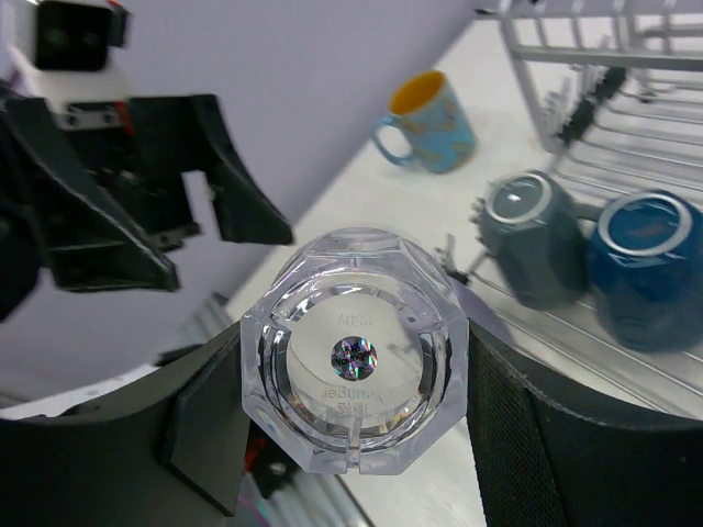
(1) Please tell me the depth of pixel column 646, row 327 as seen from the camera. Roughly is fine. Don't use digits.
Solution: Twelve inches
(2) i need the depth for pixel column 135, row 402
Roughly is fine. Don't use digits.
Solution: Three inches
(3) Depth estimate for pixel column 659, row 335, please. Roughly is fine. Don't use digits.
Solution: Twelve inches
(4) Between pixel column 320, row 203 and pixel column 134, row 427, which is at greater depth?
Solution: Pixel column 320, row 203
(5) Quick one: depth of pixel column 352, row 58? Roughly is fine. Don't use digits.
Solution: Twenty-nine inches
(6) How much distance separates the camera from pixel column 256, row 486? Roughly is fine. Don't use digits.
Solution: Twenty inches
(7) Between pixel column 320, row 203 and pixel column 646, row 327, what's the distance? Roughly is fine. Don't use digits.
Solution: Twenty-two inches
